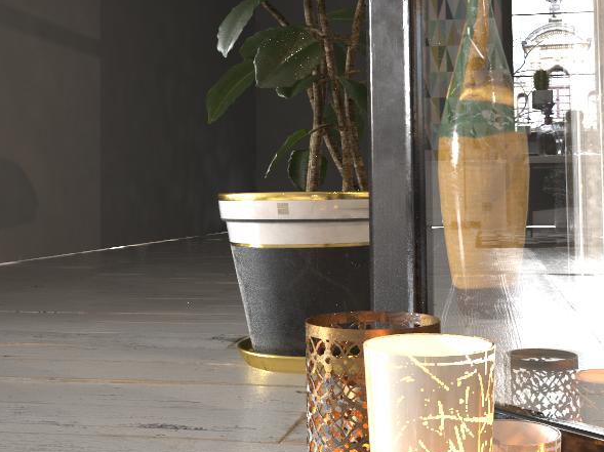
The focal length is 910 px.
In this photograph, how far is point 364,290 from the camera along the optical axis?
59.3 inches

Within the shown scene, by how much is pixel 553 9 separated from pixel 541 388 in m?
0.36

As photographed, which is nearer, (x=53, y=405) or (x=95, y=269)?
(x=53, y=405)

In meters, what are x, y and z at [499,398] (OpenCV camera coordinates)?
(0.20, 0.17, 0.92)

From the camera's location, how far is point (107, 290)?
288 centimetres

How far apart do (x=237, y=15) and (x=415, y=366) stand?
3.66ft

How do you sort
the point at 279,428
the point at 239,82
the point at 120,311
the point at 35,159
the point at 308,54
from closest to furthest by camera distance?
the point at 279,428 < the point at 308,54 < the point at 239,82 < the point at 120,311 < the point at 35,159

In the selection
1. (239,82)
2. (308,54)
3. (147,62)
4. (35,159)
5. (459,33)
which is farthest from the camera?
(147,62)

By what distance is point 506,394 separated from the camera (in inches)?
35.9

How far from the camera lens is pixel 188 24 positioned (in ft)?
21.3

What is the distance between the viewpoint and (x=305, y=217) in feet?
4.76

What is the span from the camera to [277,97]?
823 cm

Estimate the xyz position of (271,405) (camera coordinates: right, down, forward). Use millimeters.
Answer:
(-42, 249, 1292)

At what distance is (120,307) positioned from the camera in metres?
2.42

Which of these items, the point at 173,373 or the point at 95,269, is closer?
the point at 173,373

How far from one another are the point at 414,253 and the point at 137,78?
15.9 feet

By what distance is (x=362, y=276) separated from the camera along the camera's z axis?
1496 mm

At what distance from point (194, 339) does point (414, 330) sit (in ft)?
4.00

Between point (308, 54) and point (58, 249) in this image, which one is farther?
point (58, 249)

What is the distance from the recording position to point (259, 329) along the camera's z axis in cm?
155

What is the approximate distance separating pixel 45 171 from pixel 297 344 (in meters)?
3.29

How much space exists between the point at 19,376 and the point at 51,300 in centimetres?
114

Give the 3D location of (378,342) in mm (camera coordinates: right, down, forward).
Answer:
(50, 74, 589)
